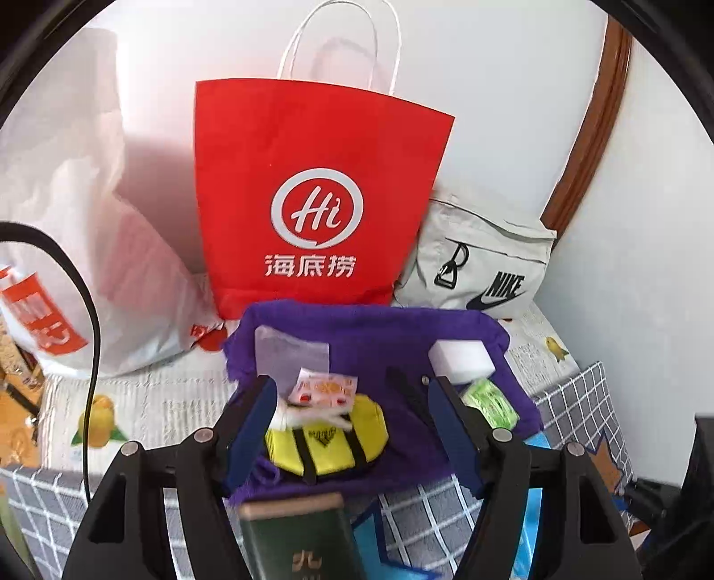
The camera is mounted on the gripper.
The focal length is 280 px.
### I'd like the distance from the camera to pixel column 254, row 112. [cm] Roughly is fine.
16 cm

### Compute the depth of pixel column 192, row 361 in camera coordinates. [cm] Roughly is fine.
27 cm

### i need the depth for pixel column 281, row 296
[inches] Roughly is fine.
12 in

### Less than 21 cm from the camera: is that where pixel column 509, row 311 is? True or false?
False

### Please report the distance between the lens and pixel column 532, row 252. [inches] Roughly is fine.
16 in

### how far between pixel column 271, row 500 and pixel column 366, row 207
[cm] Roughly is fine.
26 cm

